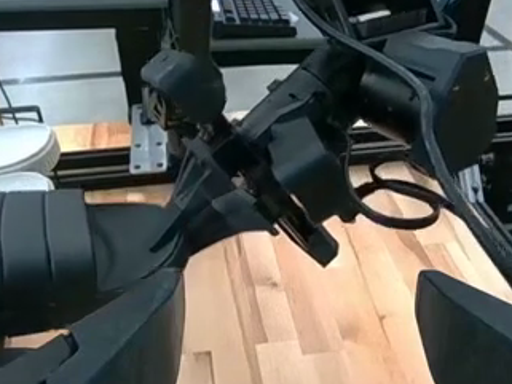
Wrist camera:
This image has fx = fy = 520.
Holding the black slide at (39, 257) still, which way must the gripper be shifted, right or left as the camera sees it, to end up at the black slide? Return JSON.
Answer:
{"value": "left"}
Would a rightward sideways sweep of the gripper, in the camera's view, be the direction that could clip the black slide? Return JSON.
Answer:
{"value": "no"}
